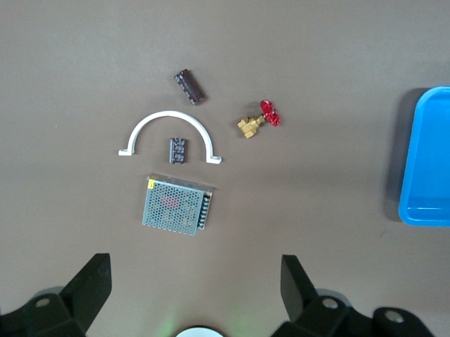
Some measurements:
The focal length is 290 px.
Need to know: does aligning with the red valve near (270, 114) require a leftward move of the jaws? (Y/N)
N
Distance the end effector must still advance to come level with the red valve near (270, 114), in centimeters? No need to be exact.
Estimated 35 cm.
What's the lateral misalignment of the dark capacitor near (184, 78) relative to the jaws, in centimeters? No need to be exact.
That's 4 cm to the left.
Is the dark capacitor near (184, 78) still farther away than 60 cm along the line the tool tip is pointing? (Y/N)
N
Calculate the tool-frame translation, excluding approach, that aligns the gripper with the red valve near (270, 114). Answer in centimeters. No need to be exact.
It's 11 cm to the right and 11 cm up in the gripper's frame.
